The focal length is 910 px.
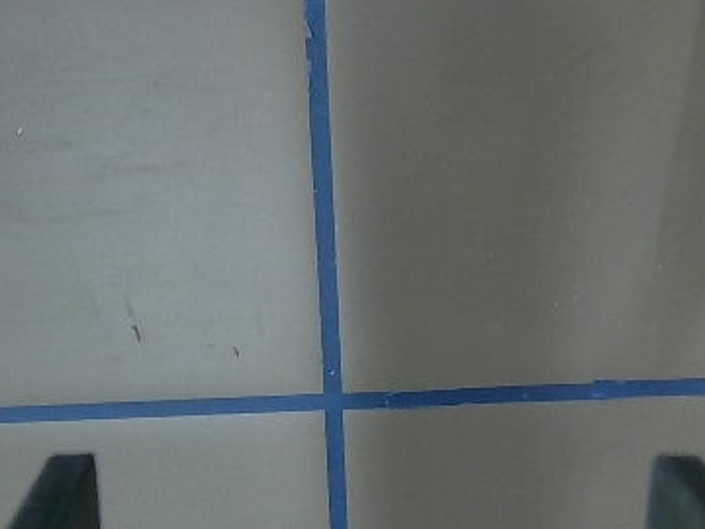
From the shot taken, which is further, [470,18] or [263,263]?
[263,263]

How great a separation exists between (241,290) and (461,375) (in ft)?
0.398

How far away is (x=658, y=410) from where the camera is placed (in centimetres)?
47.8

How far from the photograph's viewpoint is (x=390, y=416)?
47.8 centimetres

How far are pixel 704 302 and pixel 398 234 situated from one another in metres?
0.157

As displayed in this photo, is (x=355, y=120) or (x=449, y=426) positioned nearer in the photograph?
(x=355, y=120)

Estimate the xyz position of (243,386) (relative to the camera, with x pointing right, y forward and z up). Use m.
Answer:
(-0.057, 0.474, -0.064)

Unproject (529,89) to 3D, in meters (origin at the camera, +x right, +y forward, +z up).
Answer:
(0.084, 0.437, 0.083)

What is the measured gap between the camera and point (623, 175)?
44.8 cm

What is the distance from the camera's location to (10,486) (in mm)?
488

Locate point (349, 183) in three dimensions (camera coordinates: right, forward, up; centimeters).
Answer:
(-0.2, 44.7, 4.0)

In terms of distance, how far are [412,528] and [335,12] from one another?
27.2 cm

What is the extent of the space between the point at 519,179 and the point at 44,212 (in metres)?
0.237

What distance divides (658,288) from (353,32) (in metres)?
0.198

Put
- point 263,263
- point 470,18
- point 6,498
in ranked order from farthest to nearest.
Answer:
point 6,498 > point 263,263 > point 470,18

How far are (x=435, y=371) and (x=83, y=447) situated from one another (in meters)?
0.193

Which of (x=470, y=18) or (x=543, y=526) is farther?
(x=543, y=526)

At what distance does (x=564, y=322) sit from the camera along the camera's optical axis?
1.526 ft

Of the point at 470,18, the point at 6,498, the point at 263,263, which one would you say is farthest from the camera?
the point at 6,498

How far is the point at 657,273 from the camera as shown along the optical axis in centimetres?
46.0

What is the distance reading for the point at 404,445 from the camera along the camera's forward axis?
0.481 meters

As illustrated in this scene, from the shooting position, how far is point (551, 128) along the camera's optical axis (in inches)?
17.38

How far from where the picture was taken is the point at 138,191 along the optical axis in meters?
0.446
